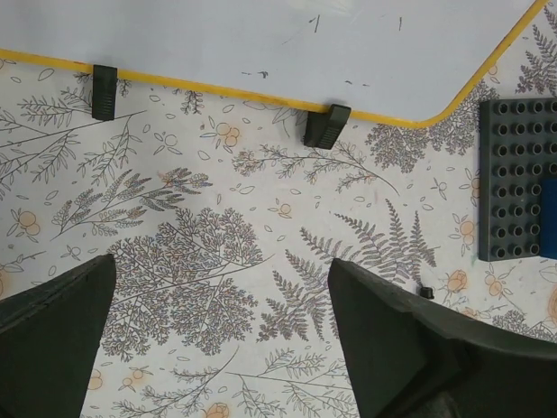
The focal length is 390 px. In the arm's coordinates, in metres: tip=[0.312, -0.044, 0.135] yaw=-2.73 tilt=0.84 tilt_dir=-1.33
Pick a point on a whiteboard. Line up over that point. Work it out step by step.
Whiteboard: pixel (378, 56)
Going straight down, the gripper lands at: (189, 238)
Offset right in the image ≈ 0.103 m
Offset up in the image ≈ 0.109 m
Image right, in the arm's axes = (cos(yaw), sin(yaw)) = (cos(-2.73), sin(-2.73)) = (-0.916, -0.400)
Image up, in the arm's axes = (-sin(yaw), cos(yaw)) = (0.400, -0.916)
Move = offset right × image right + offset up × image up = 0.103 × (-0.916, -0.400) + 0.109 × (0.400, -0.916) = (-0.051, -0.141) m
Target = tip + move = (0.312, -0.044) + (-0.051, -0.141) = (0.261, -0.185) m
Distance to move = √((-0.051)² + (-0.141)²) = 0.150 m
Lined up already (within 0.02 m)? 0.150 ≥ 0.02, so no
